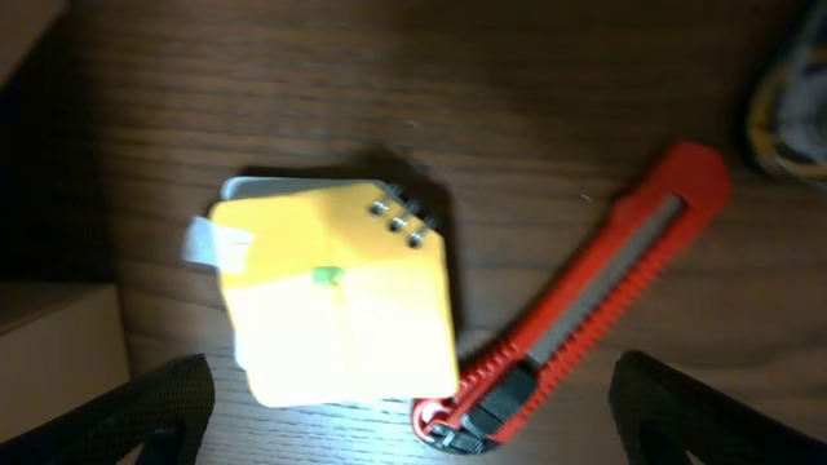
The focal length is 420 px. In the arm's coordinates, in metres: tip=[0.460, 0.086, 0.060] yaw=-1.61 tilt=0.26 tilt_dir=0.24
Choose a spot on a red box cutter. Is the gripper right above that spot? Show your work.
Red box cutter: pixel (469, 421)
Spot straight below the gripper: (420, 304)
Gap right in the image ≈ 0.019 m
Gap up in the image ≈ -0.049 m
Image right, in the arm's axes = (cos(yaw), sin(yaw)) = (cos(-1.61), sin(-1.61)) = (-0.039, -0.999)
Image up, in the arm's axes = (-sin(yaw), cos(yaw)) = (0.999, -0.039)
Move = gap right * image right + gap up * image up = 0.019 * (-0.039, -0.999) + (-0.049) * (0.999, -0.039) = (-0.050, -0.017) m
New position = tip + move = (0.460, 0.086) + (-0.050, -0.017) = (0.410, 0.069) m
Distance to move = sqrt((-0.050)^2 + (-0.017)^2) = 0.053 m
Lined up (within 0.02 m)? 0.053 >= 0.02, so no
